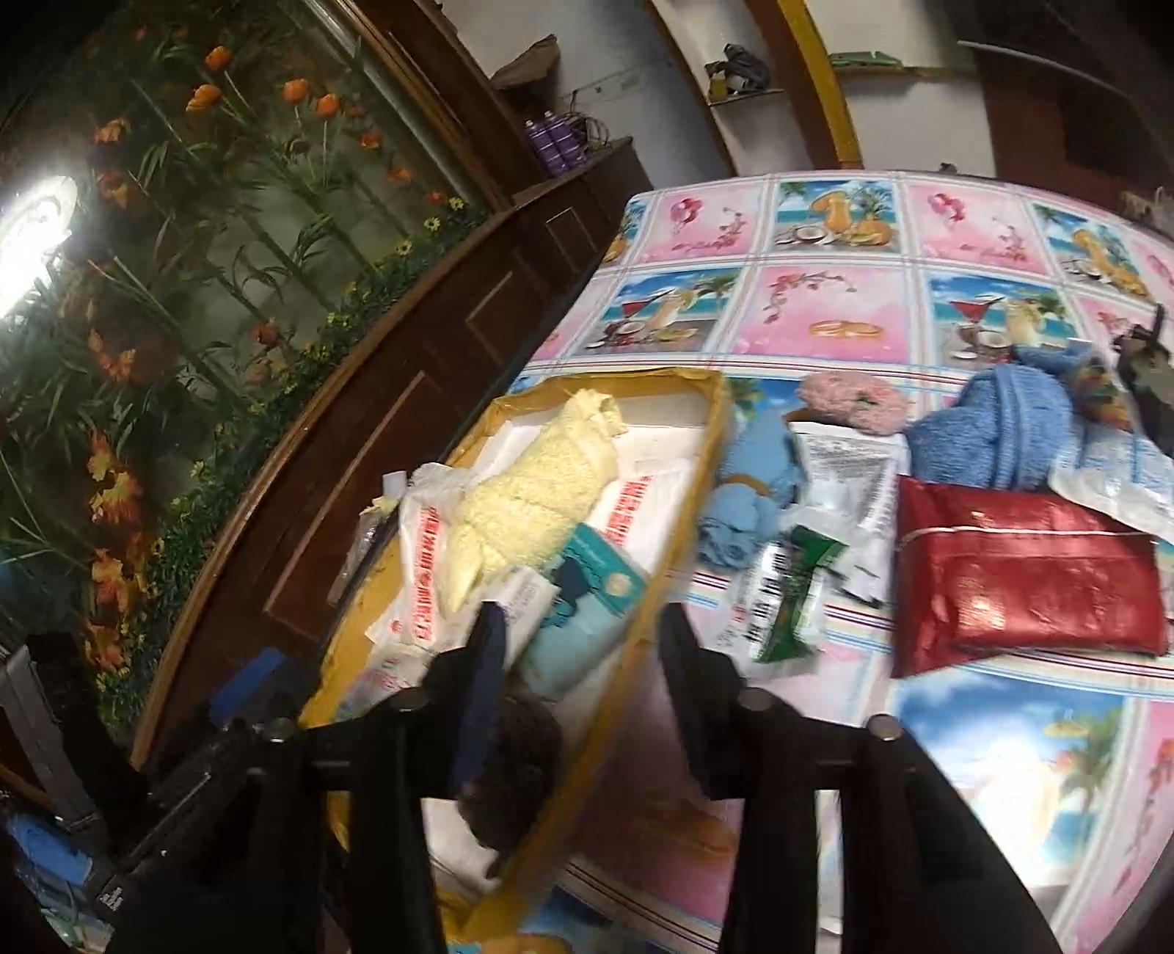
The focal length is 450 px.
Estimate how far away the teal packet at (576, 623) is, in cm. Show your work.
True size ≈ 7.8 cm
Edge pixels: (542, 699), (613, 545)
Size in pixels = √((613 - 542)² + (699 - 545)²) = 170 px
Depth = focal length · true size / size in pixels = 450 · 7.8 / 170 = 20.6 cm
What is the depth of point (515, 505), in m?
0.226
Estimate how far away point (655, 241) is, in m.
0.431
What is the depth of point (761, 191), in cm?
37.3
